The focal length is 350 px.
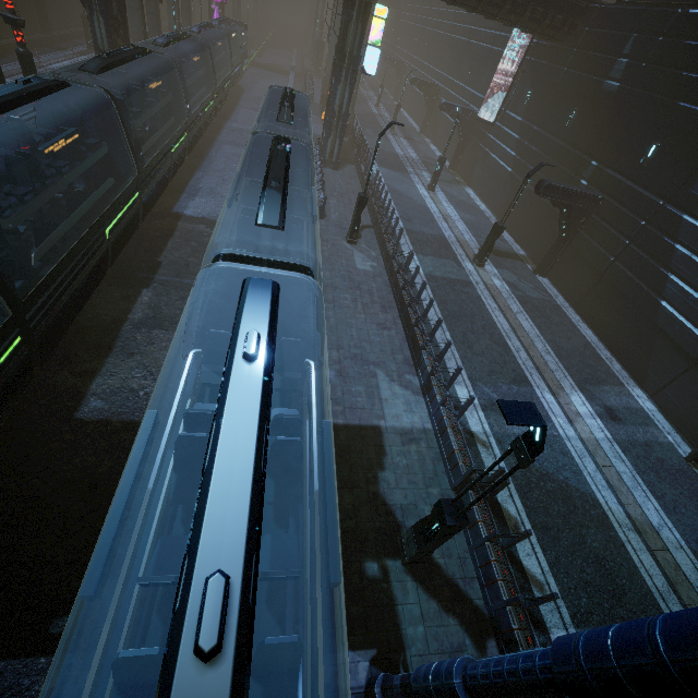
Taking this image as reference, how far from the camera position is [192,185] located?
20.9m

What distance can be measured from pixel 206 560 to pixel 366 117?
1903 inches

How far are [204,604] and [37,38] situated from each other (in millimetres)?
49031

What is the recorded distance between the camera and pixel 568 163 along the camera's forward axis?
2028 centimetres

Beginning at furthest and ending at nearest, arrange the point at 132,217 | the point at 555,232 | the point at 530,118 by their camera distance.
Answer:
1. the point at 530,118
2. the point at 555,232
3. the point at 132,217

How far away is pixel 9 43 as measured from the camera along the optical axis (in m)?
28.3

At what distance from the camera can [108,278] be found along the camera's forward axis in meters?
13.7

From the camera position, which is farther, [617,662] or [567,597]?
[567,597]

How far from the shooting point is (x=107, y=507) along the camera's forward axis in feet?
27.3

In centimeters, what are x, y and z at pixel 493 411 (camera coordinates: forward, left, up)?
(1212, -502, -218)

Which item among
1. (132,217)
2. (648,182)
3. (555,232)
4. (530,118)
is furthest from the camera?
(530,118)

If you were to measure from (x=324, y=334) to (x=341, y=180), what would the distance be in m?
16.2

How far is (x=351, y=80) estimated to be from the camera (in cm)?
2183

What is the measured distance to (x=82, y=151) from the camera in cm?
1065

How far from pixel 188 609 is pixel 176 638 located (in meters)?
0.17

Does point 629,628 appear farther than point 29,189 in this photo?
No

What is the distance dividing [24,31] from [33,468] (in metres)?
43.6

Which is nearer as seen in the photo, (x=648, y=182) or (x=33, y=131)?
(x=33, y=131)

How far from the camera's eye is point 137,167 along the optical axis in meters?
13.6

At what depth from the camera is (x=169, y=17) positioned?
33438 mm

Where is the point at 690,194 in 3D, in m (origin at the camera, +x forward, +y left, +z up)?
(14.25, -13.96, 6.30)

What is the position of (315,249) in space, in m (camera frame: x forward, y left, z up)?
(16.97, 1.62, 4.85)

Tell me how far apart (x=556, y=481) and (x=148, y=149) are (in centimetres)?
2113
